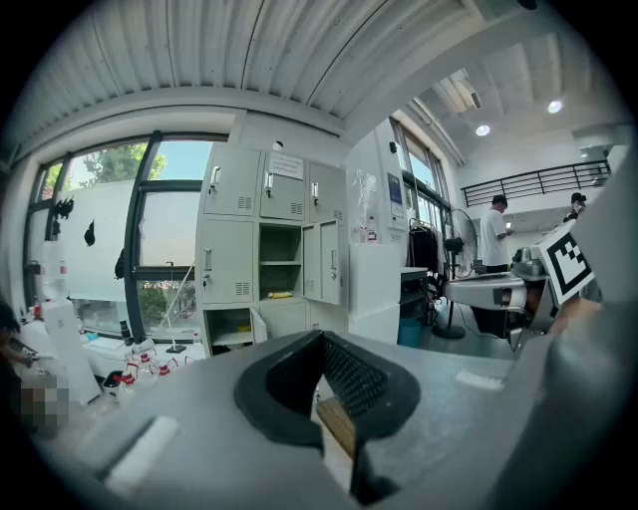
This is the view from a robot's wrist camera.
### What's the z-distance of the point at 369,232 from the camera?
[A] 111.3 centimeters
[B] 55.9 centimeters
A

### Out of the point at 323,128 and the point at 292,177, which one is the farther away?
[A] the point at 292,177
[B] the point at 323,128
B

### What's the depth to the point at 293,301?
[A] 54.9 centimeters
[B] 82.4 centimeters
B

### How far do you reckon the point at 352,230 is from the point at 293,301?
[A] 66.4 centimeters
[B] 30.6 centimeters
A

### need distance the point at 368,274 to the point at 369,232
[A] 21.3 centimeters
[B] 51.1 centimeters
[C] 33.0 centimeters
C

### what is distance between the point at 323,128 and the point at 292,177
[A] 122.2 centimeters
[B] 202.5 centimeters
A

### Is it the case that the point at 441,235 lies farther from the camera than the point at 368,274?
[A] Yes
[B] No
A

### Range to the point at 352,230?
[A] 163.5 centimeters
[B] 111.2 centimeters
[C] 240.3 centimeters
B

